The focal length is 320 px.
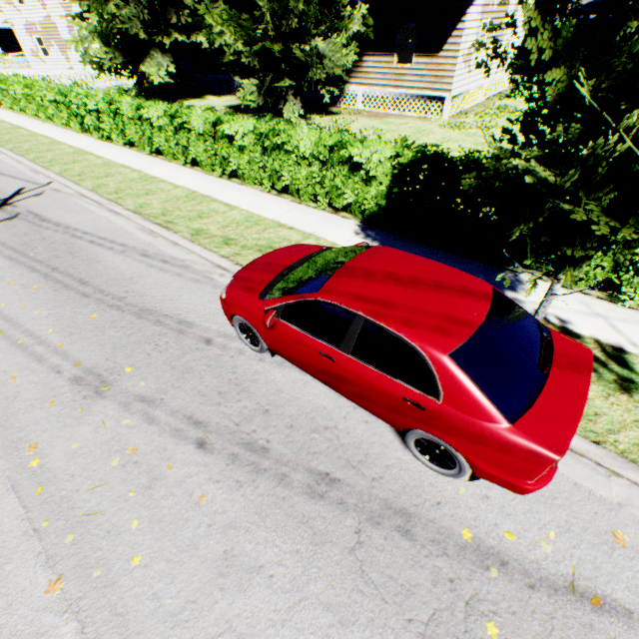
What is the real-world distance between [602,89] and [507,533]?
4.10 metres

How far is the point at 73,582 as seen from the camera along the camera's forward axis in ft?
10.0

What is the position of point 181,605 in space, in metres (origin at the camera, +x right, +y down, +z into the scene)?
(-1.26, 2.60, 2.91)

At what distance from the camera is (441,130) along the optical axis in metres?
14.4

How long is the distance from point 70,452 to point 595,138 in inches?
254

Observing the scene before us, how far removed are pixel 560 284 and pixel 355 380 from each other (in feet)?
8.71

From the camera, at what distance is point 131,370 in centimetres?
491

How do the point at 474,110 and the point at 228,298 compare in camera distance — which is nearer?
the point at 228,298

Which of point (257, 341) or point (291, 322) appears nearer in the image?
point (291, 322)

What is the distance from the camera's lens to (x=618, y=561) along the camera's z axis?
3.04 metres

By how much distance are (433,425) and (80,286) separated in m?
7.16

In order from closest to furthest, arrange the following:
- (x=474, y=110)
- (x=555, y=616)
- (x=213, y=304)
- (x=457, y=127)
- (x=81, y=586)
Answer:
(x=555, y=616) < (x=81, y=586) < (x=213, y=304) < (x=457, y=127) < (x=474, y=110)

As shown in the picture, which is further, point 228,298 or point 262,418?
point 228,298

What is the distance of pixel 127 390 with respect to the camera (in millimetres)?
4637

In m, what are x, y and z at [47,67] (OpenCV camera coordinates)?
(-25.95, -24.04, 30.47)

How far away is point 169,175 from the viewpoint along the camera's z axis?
11.0m

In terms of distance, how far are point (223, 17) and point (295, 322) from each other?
686 inches

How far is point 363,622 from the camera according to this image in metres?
2.79

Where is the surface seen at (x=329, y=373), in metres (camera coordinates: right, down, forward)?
(0.13, 0.67, 3.91)

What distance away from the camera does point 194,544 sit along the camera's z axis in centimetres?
324

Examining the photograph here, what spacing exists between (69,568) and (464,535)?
3928mm

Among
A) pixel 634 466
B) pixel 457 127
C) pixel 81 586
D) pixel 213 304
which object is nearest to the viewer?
pixel 81 586

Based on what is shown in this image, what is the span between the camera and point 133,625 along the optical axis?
2818 millimetres
